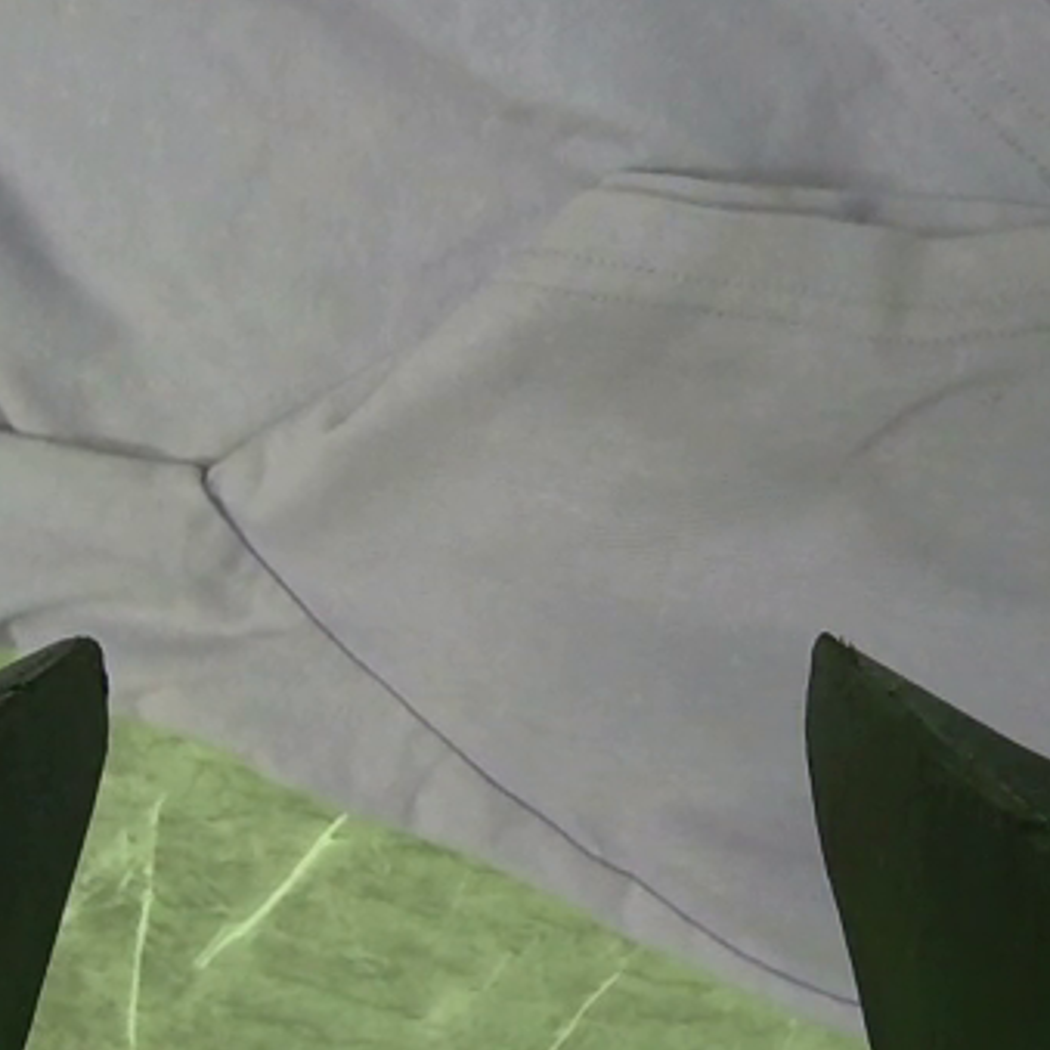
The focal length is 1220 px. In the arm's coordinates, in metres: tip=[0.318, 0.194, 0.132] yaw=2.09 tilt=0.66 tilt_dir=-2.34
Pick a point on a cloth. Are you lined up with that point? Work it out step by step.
Cloth: at (438, 261)
Spot straight below the gripper: (593, 474)
Error right in the picture ≈ -0.033 m
Error up in the picture ≈ 0.044 m
Picture right, in the arm's axes = (cos(yaw), sin(yaw)) = (cos(2.09), sin(2.09)) = (-0.496, 0.868)
Picture up, in the arm's axes = (-sin(yaw), cos(yaw)) = (-0.868, -0.496)
Move = error right × picture right + error up × picture up = -0.033 × (-0.496, 0.868) + 0.044 × (-0.868, -0.496) = (-0.022, -0.050) m
New position = tip + move = (0.318, 0.194) + (-0.022, -0.050) = (0.296, 0.144) m
Length of the move = √((-0.022)² + (-0.050)²) = 0.055 m
Lined up (within 0.02 m)? 0.055 ≥ 0.02, so no
